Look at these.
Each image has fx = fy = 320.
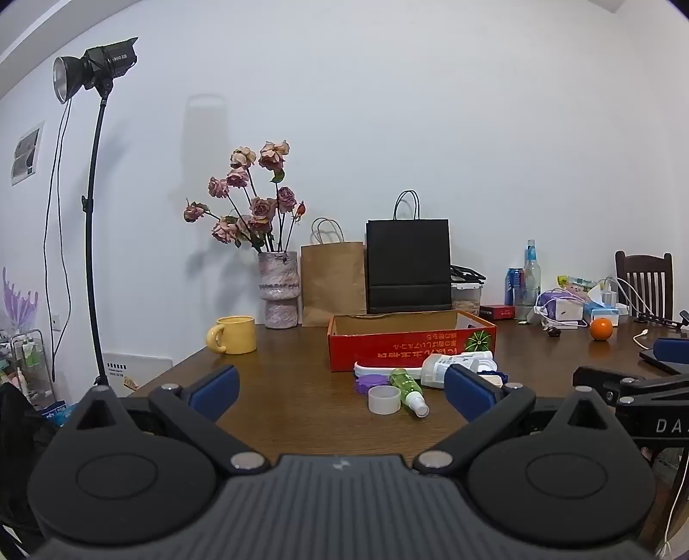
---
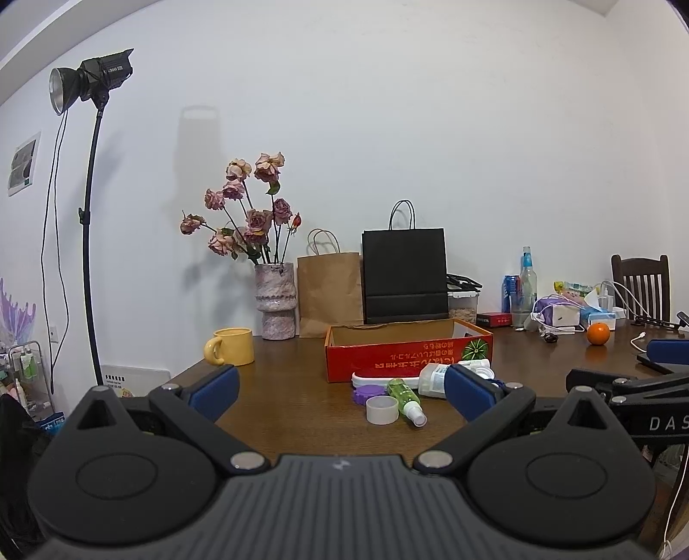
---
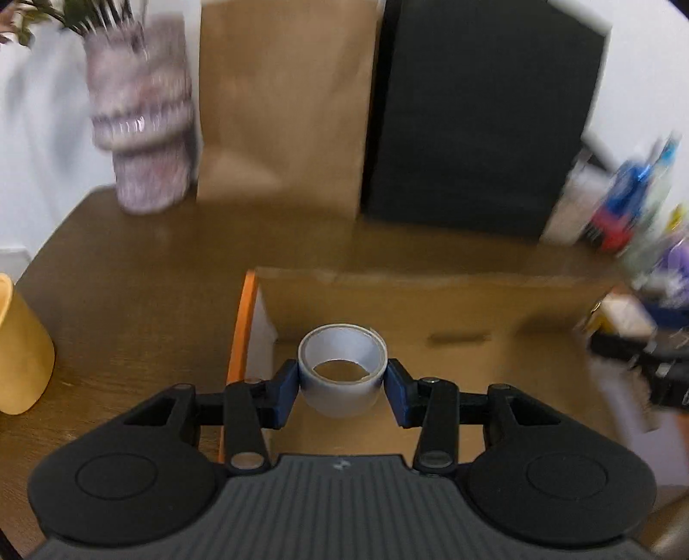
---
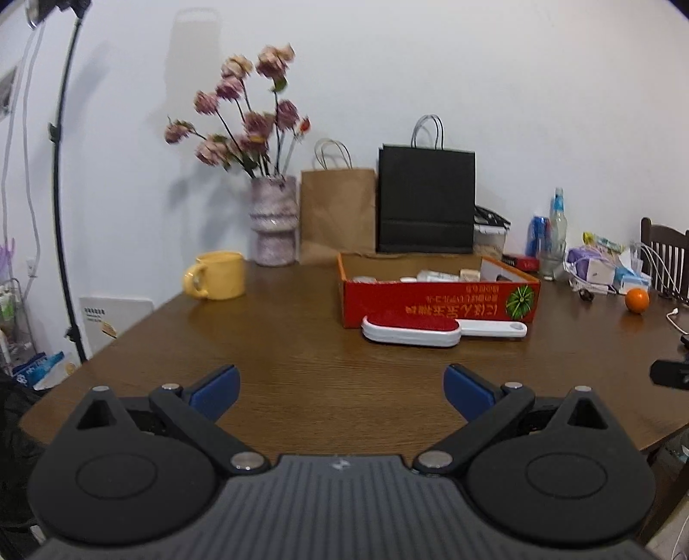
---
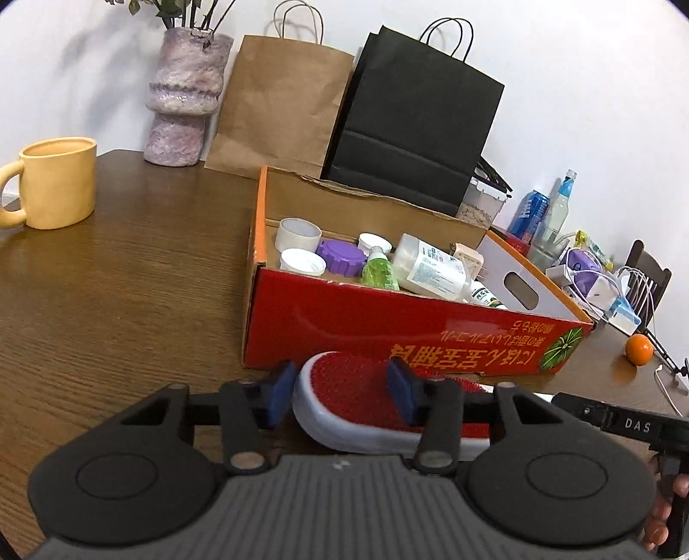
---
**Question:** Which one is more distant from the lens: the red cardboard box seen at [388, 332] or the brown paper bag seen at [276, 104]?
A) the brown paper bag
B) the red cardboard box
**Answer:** A) the brown paper bag

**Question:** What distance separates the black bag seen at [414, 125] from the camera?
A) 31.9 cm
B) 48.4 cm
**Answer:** B) 48.4 cm

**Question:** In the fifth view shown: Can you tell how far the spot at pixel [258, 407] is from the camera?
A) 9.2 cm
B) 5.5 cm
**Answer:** A) 9.2 cm

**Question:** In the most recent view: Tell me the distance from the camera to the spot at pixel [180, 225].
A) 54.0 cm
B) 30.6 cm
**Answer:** B) 30.6 cm

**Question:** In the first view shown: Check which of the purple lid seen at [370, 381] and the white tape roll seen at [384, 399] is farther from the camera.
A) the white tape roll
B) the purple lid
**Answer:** B) the purple lid

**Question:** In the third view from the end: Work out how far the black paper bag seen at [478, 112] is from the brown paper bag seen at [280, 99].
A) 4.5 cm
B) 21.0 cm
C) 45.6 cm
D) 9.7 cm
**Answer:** B) 21.0 cm

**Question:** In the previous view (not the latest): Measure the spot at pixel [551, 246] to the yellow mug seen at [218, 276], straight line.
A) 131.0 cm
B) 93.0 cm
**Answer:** B) 93.0 cm

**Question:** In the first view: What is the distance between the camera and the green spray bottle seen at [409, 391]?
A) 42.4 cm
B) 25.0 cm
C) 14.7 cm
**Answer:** A) 42.4 cm

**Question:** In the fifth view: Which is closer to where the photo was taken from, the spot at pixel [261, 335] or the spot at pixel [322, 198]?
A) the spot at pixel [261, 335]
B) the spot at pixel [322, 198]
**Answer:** A) the spot at pixel [261, 335]

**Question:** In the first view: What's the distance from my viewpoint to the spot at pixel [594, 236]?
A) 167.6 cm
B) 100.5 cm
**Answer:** B) 100.5 cm

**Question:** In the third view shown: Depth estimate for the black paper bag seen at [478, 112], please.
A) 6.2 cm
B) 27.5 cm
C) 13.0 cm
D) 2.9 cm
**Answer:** B) 27.5 cm

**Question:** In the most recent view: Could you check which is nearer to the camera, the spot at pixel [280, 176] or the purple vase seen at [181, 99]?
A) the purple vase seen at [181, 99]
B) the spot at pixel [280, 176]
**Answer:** B) the spot at pixel [280, 176]

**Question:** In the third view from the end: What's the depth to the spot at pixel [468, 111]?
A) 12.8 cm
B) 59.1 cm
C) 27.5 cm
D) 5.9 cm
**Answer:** C) 27.5 cm

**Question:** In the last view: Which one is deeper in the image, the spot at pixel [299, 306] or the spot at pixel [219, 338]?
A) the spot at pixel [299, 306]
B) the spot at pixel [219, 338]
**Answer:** B) the spot at pixel [219, 338]

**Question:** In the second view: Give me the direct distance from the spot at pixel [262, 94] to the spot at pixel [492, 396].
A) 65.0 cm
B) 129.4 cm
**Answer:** B) 129.4 cm

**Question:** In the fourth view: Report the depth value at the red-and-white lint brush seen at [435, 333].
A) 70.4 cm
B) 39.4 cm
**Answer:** B) 39.4 cm

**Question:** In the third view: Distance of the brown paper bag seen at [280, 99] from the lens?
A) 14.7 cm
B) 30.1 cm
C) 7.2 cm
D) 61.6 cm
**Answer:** B) 30.1 cm

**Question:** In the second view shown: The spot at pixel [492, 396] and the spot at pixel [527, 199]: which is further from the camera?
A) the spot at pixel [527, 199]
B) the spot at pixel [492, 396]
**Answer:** A) the spot at pixel [527, 199]

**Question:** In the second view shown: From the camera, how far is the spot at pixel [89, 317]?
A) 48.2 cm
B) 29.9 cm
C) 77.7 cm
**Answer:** C) 77.7 cm

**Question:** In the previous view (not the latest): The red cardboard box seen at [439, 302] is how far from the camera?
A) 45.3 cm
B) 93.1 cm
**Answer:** A) 45.3 cm

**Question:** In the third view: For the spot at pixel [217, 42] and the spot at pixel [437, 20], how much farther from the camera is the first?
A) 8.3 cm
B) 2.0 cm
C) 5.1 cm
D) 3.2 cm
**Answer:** C) 5.1 cm

